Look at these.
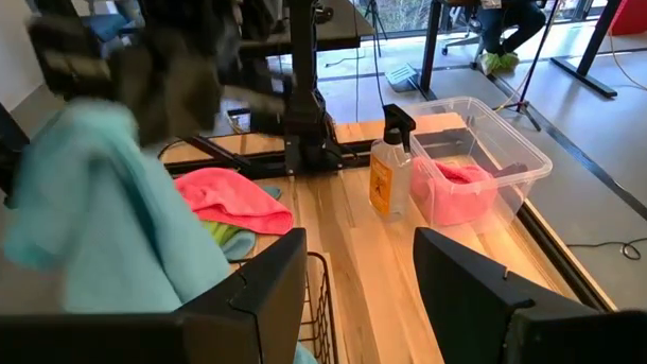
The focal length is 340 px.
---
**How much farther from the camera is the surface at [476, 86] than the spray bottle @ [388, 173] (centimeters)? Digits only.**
226.6

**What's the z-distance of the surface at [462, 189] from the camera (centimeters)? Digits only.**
50.0

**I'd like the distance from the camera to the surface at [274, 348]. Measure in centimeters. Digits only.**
6.8

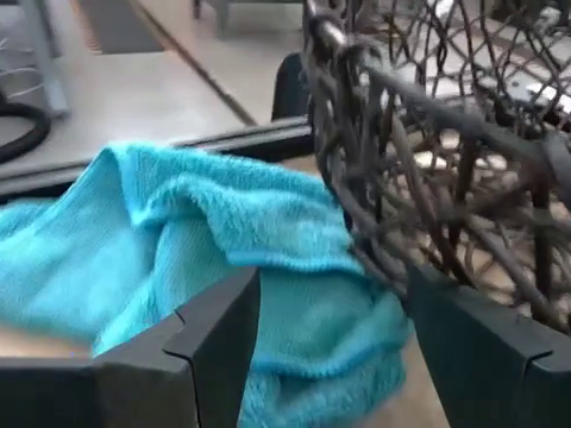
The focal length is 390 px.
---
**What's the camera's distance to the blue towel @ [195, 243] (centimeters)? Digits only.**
17.1

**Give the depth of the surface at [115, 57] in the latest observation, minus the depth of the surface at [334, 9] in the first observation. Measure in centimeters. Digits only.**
136.4

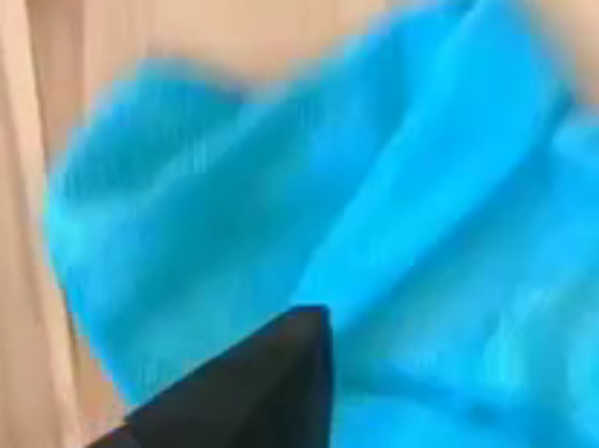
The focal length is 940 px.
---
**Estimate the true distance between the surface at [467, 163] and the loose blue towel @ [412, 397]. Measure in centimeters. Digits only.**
7.3

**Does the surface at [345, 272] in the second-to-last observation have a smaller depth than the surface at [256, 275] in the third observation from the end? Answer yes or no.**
No

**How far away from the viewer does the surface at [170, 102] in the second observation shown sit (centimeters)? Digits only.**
213.6

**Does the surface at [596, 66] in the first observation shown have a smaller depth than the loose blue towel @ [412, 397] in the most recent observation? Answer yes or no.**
No

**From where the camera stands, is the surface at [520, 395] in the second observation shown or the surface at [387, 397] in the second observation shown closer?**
surface at [520, 395] in the second observation shown

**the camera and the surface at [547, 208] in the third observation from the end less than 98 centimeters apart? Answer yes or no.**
No

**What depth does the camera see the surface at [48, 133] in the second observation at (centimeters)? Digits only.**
175.5

